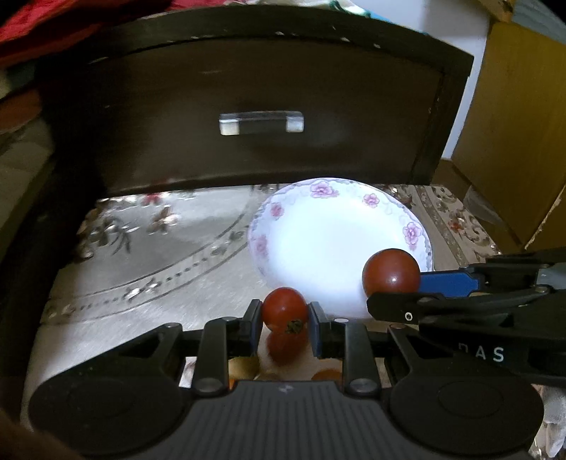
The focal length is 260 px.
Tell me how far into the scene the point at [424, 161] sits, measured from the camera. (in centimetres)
About 33.5 centimetres.
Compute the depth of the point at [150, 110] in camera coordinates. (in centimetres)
It's roughly 23.4 centimetres from the lens.
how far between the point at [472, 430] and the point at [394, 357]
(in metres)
About 0.046 metres, straight-line.
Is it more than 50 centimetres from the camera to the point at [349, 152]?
nope
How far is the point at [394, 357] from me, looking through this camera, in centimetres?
Its depth is about 8.1 centimetres.
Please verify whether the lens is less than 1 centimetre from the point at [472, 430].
nope
